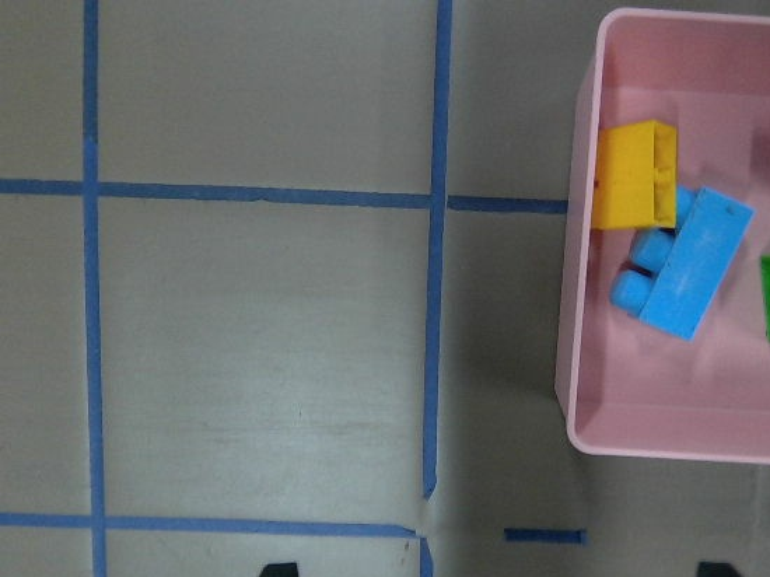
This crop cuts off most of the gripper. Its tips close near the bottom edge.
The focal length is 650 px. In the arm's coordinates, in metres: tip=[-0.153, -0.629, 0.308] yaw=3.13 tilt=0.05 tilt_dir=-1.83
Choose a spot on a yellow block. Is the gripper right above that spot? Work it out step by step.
Yellow block: pixel (636, 153)
Spot straight below the gripper: (467, 390)
Offset right in the picture: about 0.111 m
Offset up in the picture: about 0.159 m
Picture right, in the arm's axes = (cos(yaw), sin(yaw)) = (cos(3.13), sin(3.13)) = (-1.000, 0.012)
Picture up, in the arm's axes = (-sin(yaw), cos(yaw)) = (-0.012, -1.000)
Move = offset right * picture right + offset up * picture up = 0.111 * (-1.000, 0.012) + 0.159 * (-0.012, -1.000) = (-0.113, -0.158) m
New position = tip + move = (-0.153, -0.629) + (-0.113, -0.158) = (-0.266, -0.787) m
Distance to move = sqrt((-0.113)^2 + (-0.158)^2) = 0.194 m
Lined up (within 0.02 m)? 0.194 >= 0.02, so no
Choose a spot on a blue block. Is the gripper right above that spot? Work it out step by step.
Blue block: pixel (667, 293)
Spot straight below the gripper: (467, 390)
Offset right in the picture: about 0.132 m
Offset up in the picture: about 0.068 m
Picture right, in the arm's axes = (cos(yaw), sin(yaw)) = (cos(3.13), sin(3.13)) = (-1.000, 0.012)
Picture up, in the arm's axes = (-sin(yaw), cos(yaw)) = (-0.012, -1.000)
Move = offset right * picture right + offset up * picture up = 0.132 * (-1.000, 0.012) + 0.068 * (-0.012, -1.000) = (-0.133, -0.066) m
New position = tip + move = (-0.153, -0.629) + (-0.133, -0.066) = (-0.286, -0.695) m
Distance to move = sqrt((-0.133)^2 + (-0.066)^2) = 0.148 m
Lined up (within 0.02 m)? 0.148 >= 0.02, so no
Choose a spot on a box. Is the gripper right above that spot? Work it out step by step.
Box: pixel (745, 84)
Spot straight below the gripper: (467, 390)
Offset right in the picture: about 0.188 m
Offset up in the picture: about 0.205 m
Picture right, in the arm's axes = (cos(yaw), sin(yaw)) = (cos(3.13), sin(3.13)) = (-1.000, 0.012)
Picture up, in the arm's axes = (-sin(yaw), cos(yaw)) = (-0.012, -1.000)
Move = offset right * picture right + offset up * picture up = 0.188 * (-1.000, 0.012) + 0.205 * (-0.012, -1.000) = (-0.190, -0.203) m
New position = tip + move = (-0.153, -0.629) + (-0.190, -0.203) = (-0.343, -0.832) m
Distance to move = sqrt((-0.190)^2 + (-0.203)^2) = 0.278 m
Lined up (within 0.02 m)? 0.278 >= 0.02, so no
